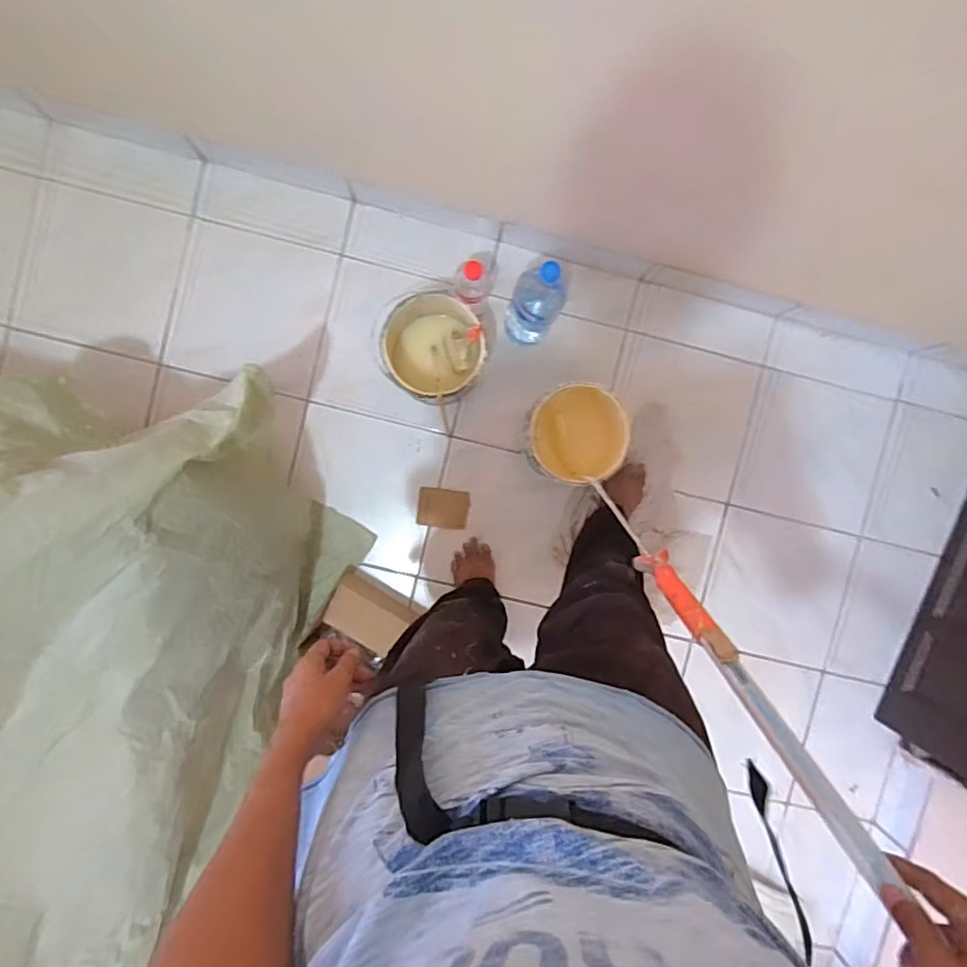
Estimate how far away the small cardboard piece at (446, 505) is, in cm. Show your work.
Edge pixels: (416, 508), (469, 508)
Physical size ≈ 11.2 cm
Size in the image = 469 - 416 = 53 px
Focal length ≈ 600 px
Depth = focal length × physical size / size in the image = 600 × 11.2 / 53 = 126.8 cm
